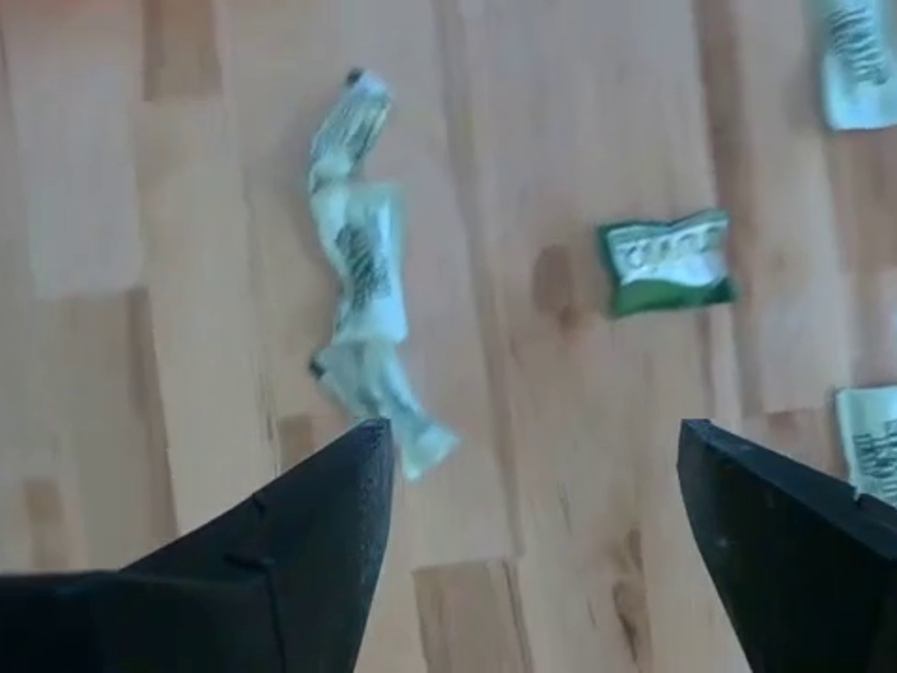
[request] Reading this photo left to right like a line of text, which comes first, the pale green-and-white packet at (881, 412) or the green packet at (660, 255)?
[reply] the green packet
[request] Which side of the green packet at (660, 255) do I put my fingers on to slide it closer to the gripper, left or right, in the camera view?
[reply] right
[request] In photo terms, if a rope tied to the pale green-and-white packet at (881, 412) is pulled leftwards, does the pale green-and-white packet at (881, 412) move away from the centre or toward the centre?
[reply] toward the centre
